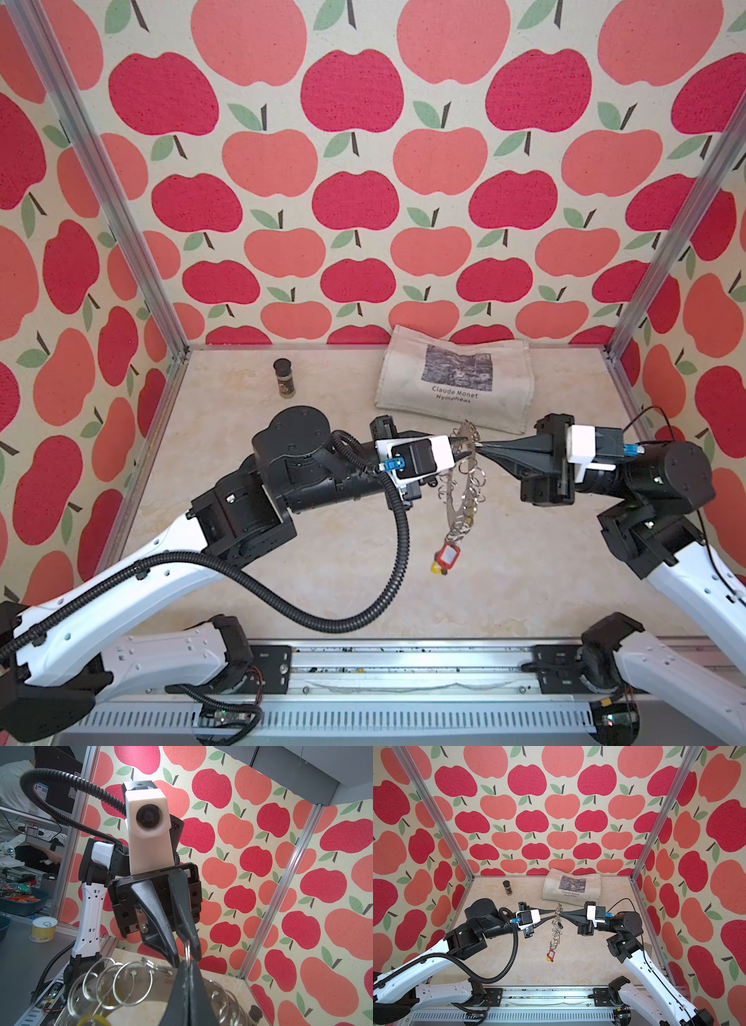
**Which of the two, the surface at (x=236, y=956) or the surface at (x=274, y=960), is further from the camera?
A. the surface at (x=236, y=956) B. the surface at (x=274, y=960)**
A. the surface at (x=236, y=956)

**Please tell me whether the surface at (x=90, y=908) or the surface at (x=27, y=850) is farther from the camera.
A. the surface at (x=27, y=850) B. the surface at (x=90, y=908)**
A. the surface at (x=27, y=850)

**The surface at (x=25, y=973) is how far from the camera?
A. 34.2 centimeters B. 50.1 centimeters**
B. 50.1 centimeters

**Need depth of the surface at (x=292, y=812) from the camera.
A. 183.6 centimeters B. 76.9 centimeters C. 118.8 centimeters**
B. 76.9 centimeters

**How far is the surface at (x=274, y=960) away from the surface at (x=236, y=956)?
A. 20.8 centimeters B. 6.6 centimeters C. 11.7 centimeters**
A. 20.8 centimeters

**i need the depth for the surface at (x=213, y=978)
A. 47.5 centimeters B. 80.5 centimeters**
B. 80.5 centimeters

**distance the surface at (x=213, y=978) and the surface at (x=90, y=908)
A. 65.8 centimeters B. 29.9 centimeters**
A. 65.8 centimeters

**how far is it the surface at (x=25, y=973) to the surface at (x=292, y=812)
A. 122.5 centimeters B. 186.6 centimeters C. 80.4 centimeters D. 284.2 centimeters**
A. 122.5 centimeters

